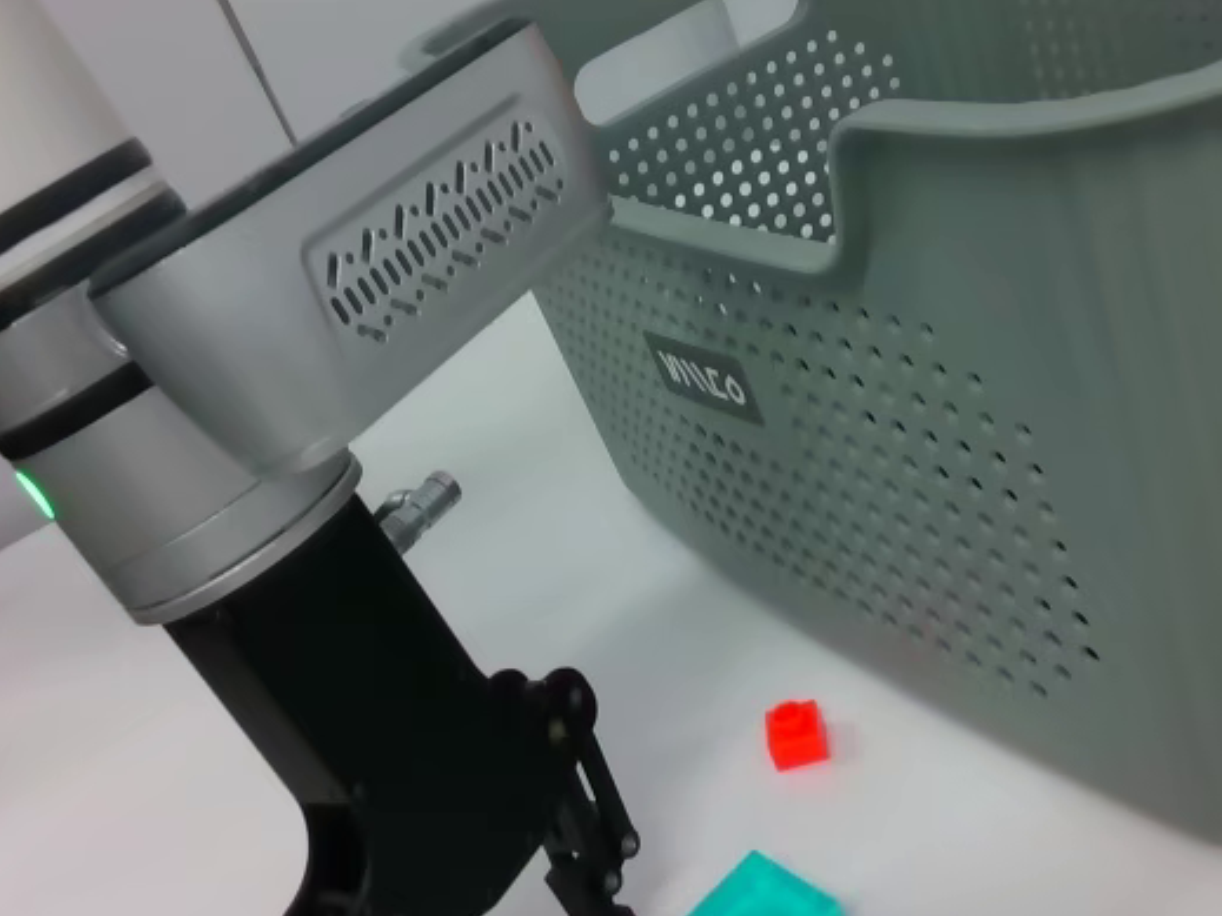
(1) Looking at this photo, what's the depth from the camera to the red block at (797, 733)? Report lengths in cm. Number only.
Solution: 40.6
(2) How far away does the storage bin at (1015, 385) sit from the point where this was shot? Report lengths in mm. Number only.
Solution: 284
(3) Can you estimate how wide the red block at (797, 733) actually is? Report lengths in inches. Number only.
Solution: 0.7
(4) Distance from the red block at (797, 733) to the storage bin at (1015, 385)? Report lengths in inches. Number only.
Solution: 6.3
